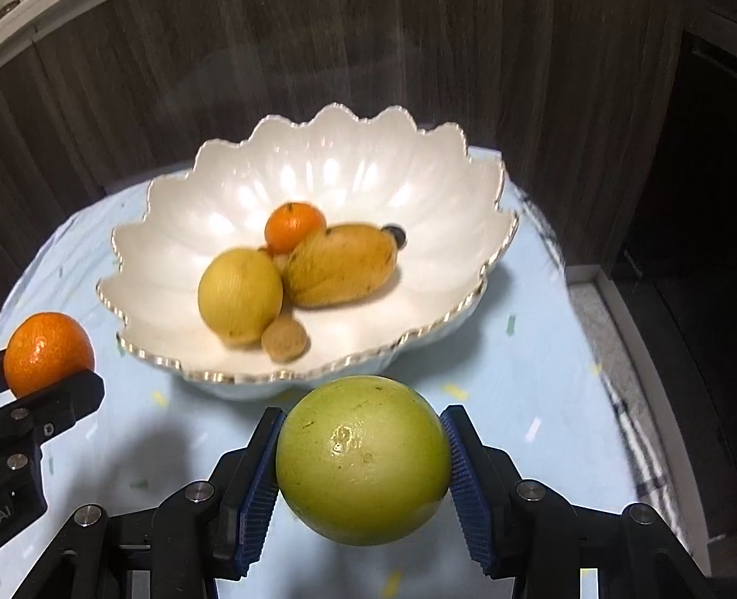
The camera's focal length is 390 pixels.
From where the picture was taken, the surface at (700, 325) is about 47 cm away.
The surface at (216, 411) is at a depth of 22 cm.
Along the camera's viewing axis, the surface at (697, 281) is 47 cm out.
